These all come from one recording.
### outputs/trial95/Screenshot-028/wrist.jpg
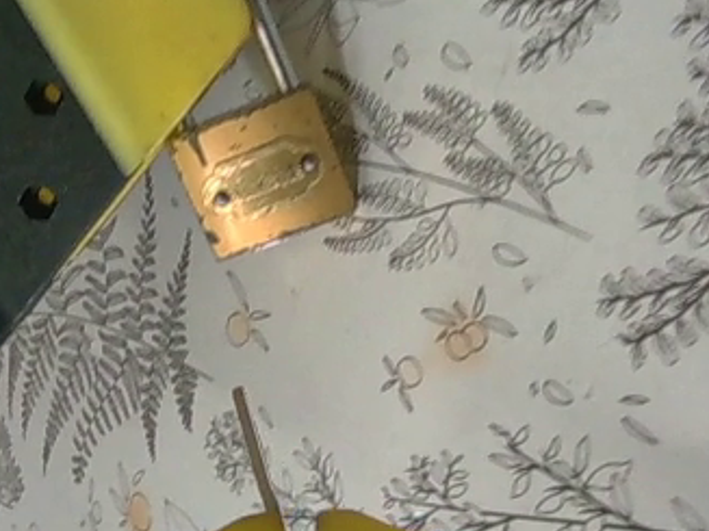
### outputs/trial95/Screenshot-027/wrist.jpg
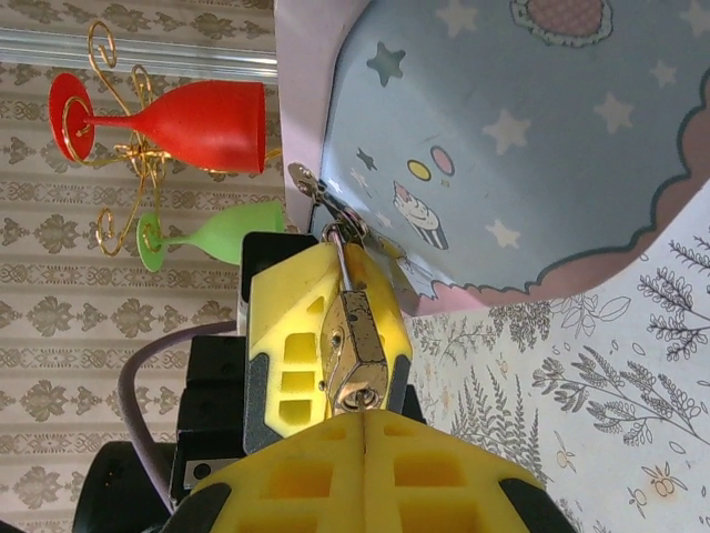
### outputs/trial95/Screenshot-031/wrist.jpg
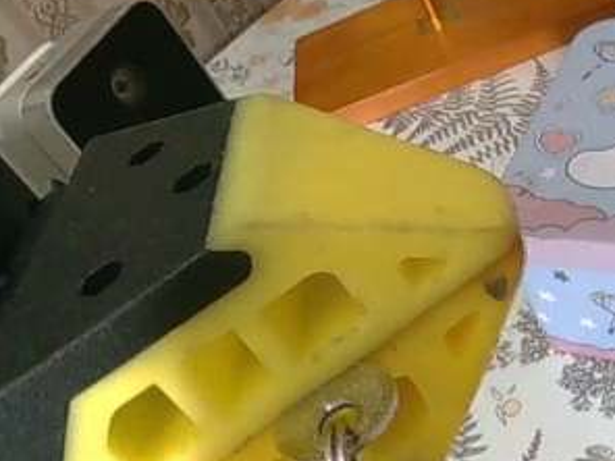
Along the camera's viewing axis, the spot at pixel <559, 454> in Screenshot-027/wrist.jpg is 8.8 inches out.
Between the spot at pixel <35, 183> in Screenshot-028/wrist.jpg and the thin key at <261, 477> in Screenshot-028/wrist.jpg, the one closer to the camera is the spot at pixel <35, 183> in Screenshot-028/wrist.jpg.
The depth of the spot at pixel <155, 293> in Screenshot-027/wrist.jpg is 30.0 inches.
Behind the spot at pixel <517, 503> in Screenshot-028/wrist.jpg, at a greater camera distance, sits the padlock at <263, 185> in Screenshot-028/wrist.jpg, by 0.9 inches.
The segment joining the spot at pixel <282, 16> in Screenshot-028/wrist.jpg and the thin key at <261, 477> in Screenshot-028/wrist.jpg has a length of 4.0 inches.
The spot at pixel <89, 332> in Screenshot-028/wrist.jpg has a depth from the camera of 9.7 inches.
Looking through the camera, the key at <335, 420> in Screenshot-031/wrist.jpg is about 3.9 inches away.
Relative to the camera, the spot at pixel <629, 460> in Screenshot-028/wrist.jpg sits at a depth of 5.1 inches.
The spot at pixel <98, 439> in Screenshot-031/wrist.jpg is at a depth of 3.6 inches.
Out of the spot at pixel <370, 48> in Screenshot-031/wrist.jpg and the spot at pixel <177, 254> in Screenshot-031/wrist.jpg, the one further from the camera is the spot at pixel <370, 48> in Screenshot-031/wrist.jpg.
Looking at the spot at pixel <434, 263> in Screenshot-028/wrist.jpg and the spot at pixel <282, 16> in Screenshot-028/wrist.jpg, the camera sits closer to the spot at pixel <434, 263> in Screenshot-028/wrist.jpg.
